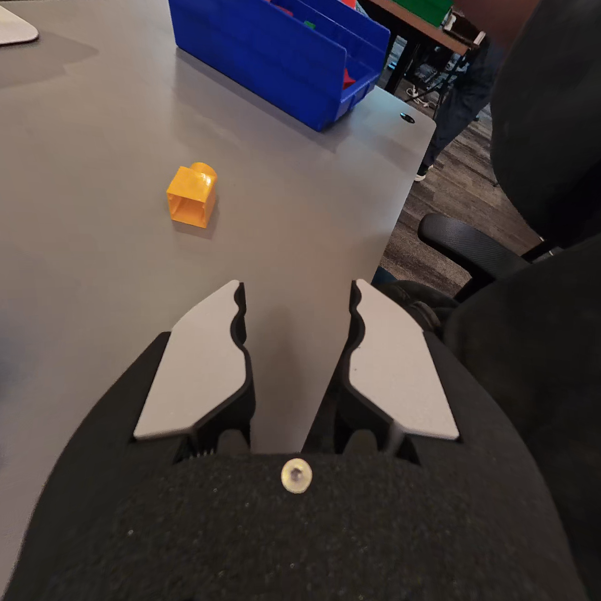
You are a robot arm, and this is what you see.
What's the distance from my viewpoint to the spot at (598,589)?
13.0 cm
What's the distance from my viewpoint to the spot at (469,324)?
28.4 cm
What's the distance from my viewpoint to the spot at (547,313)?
20.9 cm
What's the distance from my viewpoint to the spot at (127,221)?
22.0 cm
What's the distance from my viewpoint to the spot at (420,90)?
281.8 cm
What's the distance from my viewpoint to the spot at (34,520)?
4.7 cm
